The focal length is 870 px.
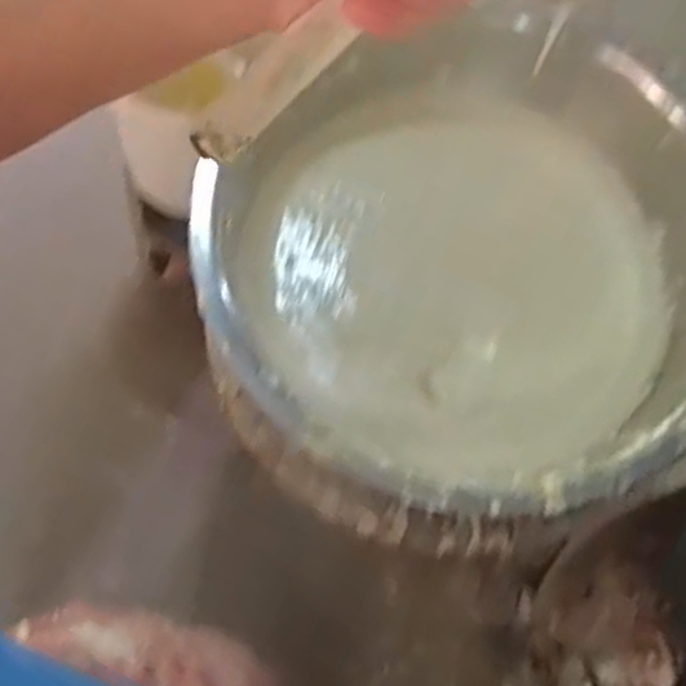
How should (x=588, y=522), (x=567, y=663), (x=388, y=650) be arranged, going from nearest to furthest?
(x=567, y=663), (x=588, y=522), (x=388, y=650)

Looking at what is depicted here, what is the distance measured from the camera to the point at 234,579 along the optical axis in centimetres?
146.3

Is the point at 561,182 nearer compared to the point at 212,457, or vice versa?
the point at 561,182

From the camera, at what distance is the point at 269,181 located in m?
1.00

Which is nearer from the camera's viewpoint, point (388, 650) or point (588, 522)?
point (588, 522)

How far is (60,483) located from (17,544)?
0.12 m

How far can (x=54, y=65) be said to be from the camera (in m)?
0.31

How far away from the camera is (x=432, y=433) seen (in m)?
0.99

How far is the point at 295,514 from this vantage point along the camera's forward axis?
1.47 m

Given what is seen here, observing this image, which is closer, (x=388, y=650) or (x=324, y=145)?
(x=324, y=145)

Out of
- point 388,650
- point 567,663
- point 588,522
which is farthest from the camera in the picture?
point 388,650

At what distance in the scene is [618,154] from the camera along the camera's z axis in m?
1.01

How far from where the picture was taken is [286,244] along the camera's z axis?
3.346ft

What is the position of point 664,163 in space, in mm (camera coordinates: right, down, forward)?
(345, -199, 988)

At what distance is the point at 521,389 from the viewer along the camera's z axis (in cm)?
103.9

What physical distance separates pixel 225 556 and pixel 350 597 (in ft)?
0.69

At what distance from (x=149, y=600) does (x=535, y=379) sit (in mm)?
783

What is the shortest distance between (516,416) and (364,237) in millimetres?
262

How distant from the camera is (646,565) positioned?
2.835 feet

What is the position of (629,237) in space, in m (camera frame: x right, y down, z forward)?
(0.317, -0.123, 1.024)

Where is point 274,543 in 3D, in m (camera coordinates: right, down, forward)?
(-0.116, 0.320, 1.471)

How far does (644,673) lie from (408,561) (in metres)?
0.62

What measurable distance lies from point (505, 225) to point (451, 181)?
80mm
